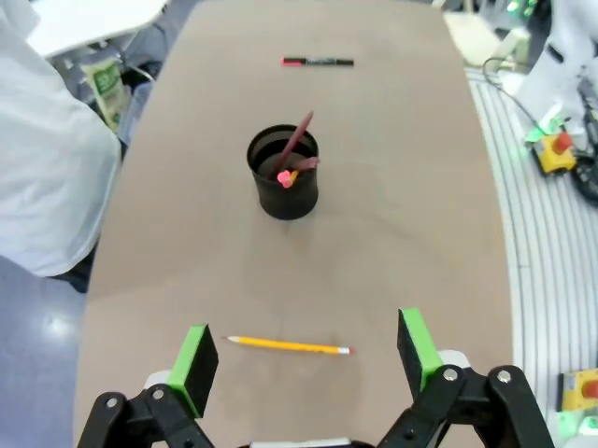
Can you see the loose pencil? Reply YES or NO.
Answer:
YES.
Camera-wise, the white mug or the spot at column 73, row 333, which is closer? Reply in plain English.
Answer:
I don't see the white mug anywhere in the frame.
